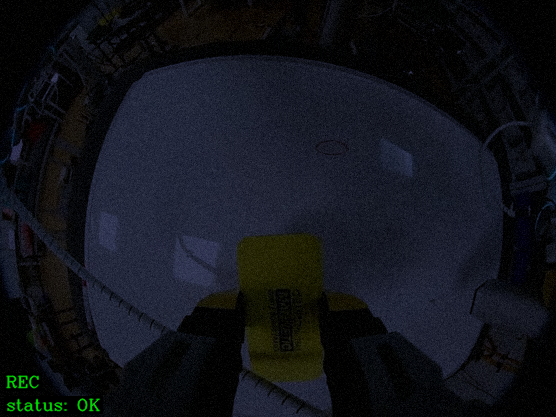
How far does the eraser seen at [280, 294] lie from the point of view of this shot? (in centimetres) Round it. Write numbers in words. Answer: Nine centimetres.
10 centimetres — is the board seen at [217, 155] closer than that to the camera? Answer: No.
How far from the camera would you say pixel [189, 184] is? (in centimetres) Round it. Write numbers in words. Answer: Eighteen centimetres.
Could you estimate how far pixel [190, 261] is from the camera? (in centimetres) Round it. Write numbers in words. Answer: Eighteen centimetres.
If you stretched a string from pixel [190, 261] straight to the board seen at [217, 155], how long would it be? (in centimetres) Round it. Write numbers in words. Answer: Twelve centimetres.
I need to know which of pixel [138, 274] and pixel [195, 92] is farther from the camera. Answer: Pixel [195, 92].
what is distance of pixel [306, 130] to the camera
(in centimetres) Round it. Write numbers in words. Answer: Nineteen centimetres.
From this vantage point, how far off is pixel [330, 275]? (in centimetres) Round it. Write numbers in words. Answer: Eighteen centimetres.
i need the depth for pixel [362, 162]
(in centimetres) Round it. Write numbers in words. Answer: Nineteen centimetres.
